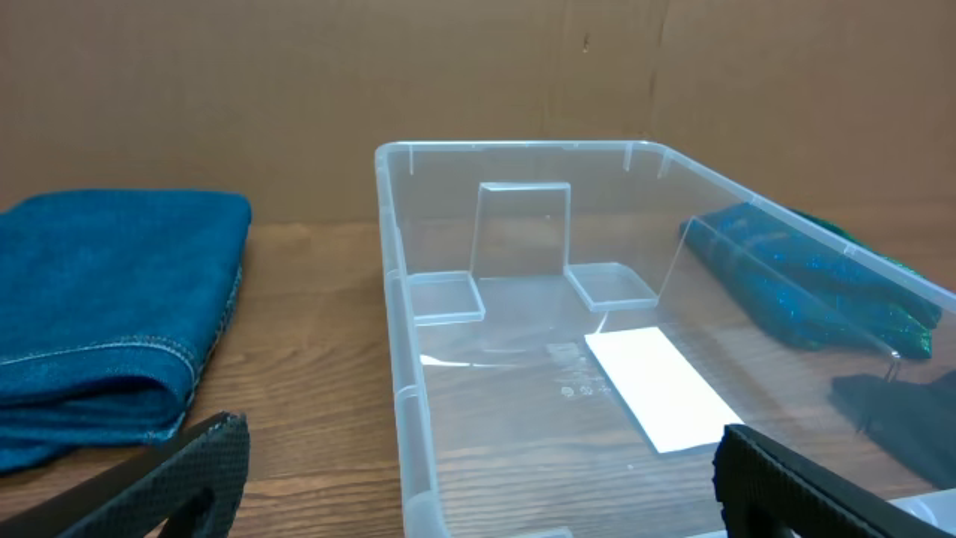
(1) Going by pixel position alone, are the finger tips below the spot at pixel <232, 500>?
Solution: no
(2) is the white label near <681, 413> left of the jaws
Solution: no
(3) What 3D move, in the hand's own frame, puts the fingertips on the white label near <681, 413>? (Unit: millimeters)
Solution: right by 142 mm, down by 168 mm, forward by 191 mm
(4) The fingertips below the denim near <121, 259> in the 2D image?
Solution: yes
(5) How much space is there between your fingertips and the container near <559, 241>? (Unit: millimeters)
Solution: ~404 mm
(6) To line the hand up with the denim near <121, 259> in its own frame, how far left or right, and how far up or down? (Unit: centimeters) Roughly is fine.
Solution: left by 29 cm, down by 9 cm
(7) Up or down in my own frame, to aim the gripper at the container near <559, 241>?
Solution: down
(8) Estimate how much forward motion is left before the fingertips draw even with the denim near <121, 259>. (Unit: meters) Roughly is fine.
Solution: ~0.28 m
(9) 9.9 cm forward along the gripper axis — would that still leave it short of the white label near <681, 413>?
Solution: yes
